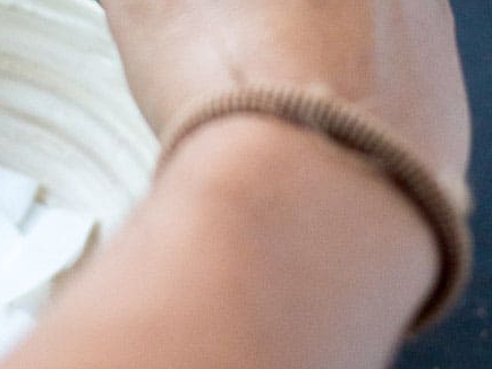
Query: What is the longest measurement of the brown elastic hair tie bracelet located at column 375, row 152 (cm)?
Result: around 5.5 centimetres
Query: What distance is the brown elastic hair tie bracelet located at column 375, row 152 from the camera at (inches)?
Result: around 16.6 inches
